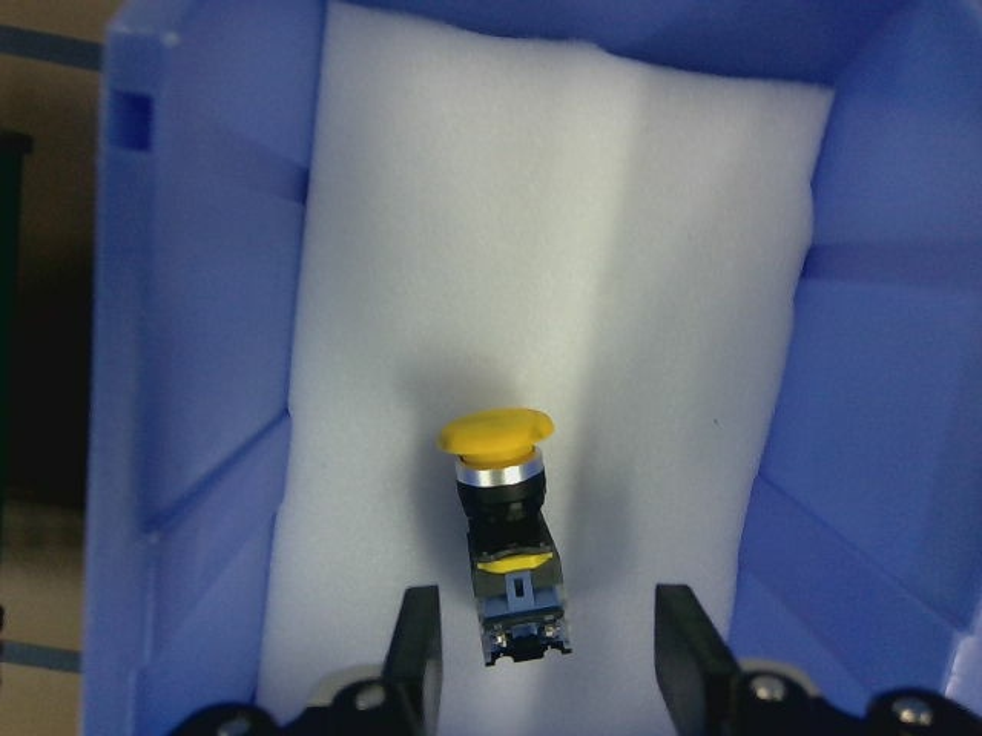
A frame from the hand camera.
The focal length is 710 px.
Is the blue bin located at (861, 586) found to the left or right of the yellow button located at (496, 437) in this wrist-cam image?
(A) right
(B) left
(A) right
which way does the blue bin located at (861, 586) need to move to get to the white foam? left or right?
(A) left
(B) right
(A) left
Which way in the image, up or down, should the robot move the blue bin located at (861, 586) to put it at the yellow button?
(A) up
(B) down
(A) up
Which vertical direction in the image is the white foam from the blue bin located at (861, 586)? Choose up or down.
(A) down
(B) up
(B) up
